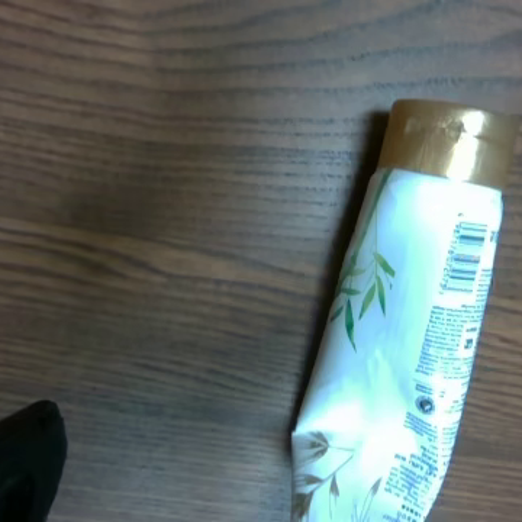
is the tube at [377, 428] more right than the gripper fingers Yes
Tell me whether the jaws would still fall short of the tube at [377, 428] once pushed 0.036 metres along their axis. Yes
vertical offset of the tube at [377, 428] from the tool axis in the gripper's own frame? 0.073 metres down
